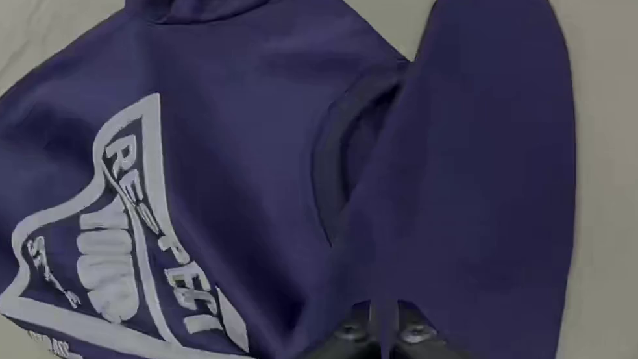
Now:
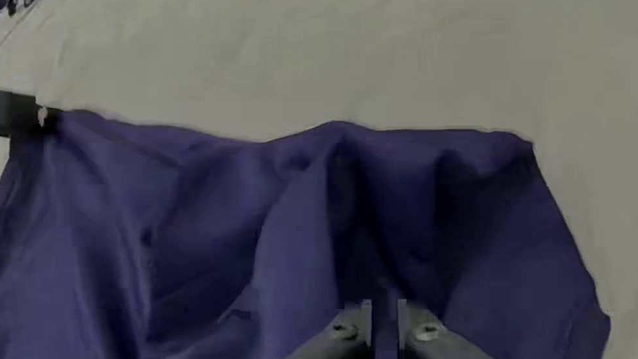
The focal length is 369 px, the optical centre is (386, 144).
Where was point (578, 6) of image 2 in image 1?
[627, 65]
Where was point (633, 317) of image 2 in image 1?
out of view
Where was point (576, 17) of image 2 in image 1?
[622, 78]
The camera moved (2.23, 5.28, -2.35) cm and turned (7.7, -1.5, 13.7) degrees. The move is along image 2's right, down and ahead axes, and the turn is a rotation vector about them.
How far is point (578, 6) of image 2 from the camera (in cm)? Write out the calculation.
Same point in image 1: (627, 65)
Lens distortion: too large to triangulate
Depth by eye ~ 32.9 cm
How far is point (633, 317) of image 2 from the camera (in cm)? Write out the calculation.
Same point in image 1: out of view, so can't triangulate
Depth by eye ~ 16.7 cm
